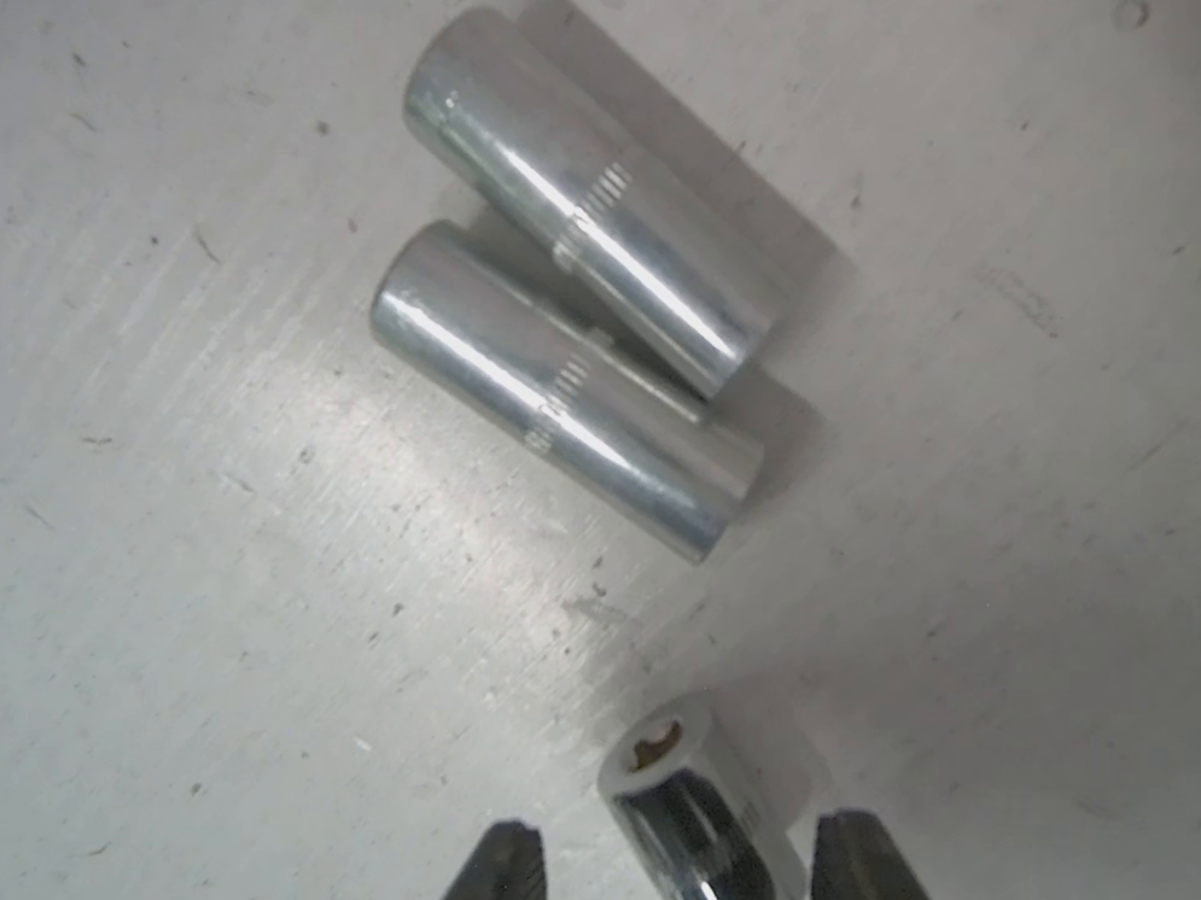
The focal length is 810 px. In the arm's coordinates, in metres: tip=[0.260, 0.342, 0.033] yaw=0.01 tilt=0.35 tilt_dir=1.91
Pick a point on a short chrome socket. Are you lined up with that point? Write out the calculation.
Short chrome socket: pixel (710, 851)
Going straight down, the gripper lands at: (652, 789)
Offset right in the image ~ 0.008 m
Offset up in the image ~ -0.007 m
Image right, in the arm's axes = (cos(yaw), sin(yaw)) = (cos(0.01), sin(0.01)) = (1.000, 0.010)
Image up, in the arm's axes = (-sin(yaw), cos(yaw)) = (-0.010, 1.000)
Move = offset right * image right + offset up * image up = 0.008 * (1.000, 0.010) + (-0.007) * (-0.010, 1.000) = (0.008, -0.007) m
Target = tip + move = (0.260, 0.342) + (0.008, -0.007) = (0.268, 0.335) m
Length of the move = sqrt(0.008**2 + (-0.007)**2) = 0.011 m
Lined up (within 0.02 m)? 0.011 < 0.02, so yes
